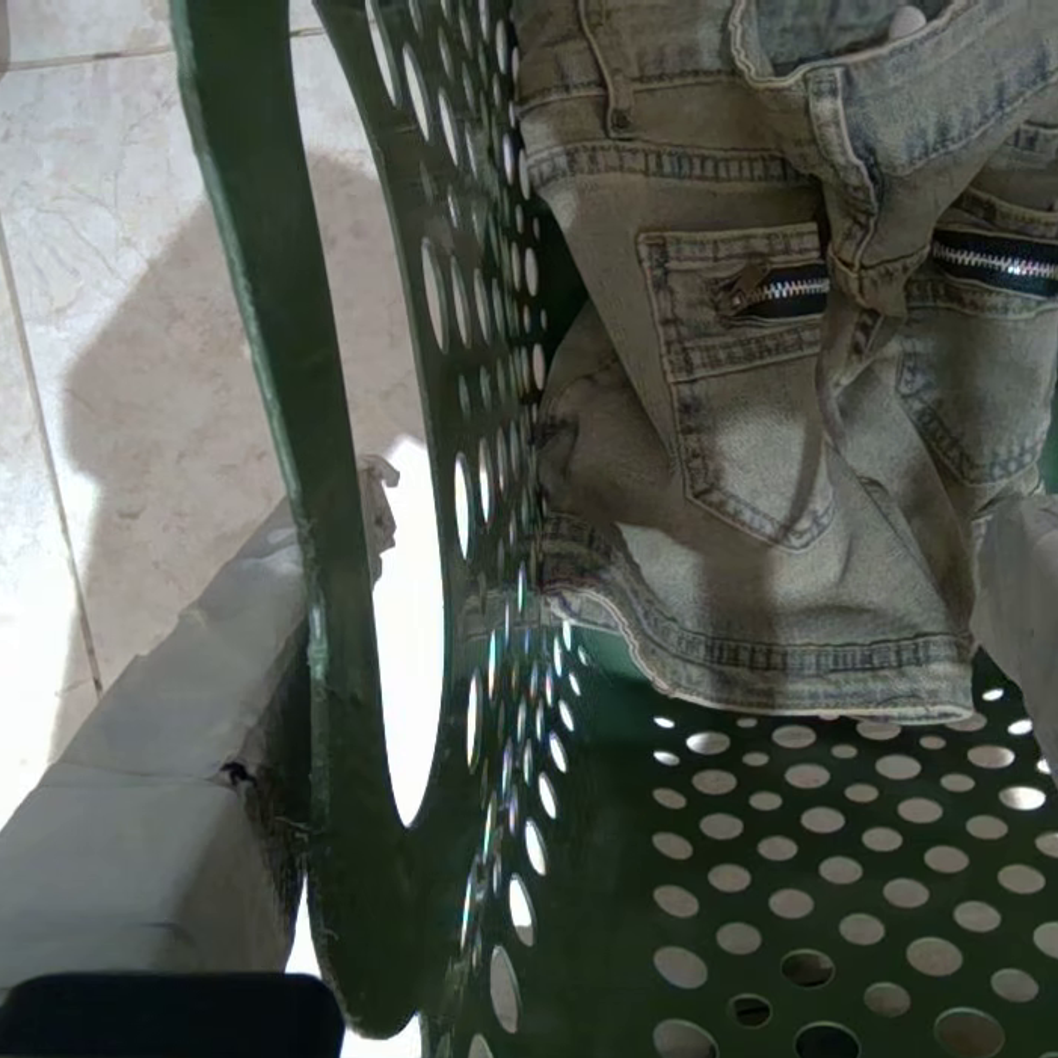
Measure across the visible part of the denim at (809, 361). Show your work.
True span ≈ 19.2 cm
Edges: (554, 361), (1055, 361)
Span in pixels = 1055 - 554 = 501 px
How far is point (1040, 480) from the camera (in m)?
0.412
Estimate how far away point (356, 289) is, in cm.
43.6
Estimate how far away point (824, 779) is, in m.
0.324
